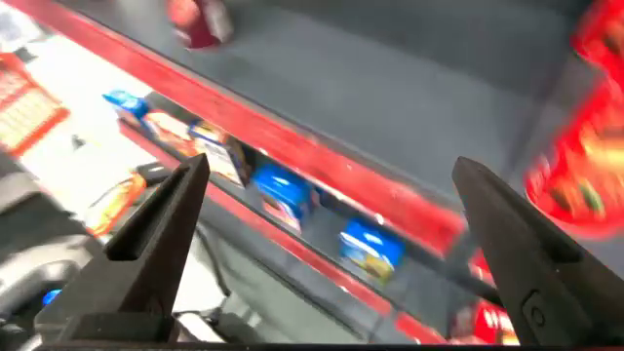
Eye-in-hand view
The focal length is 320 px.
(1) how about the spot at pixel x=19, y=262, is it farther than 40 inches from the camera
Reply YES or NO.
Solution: NO
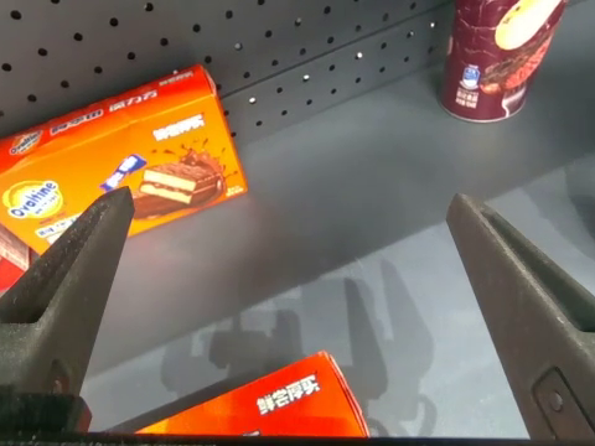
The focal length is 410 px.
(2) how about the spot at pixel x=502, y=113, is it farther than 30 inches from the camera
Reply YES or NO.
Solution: NO
